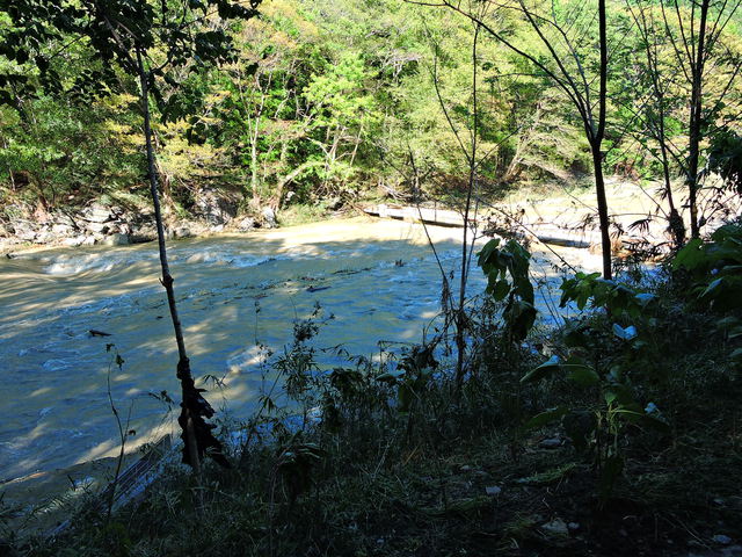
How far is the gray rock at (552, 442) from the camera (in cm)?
219.9
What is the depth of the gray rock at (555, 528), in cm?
151.7
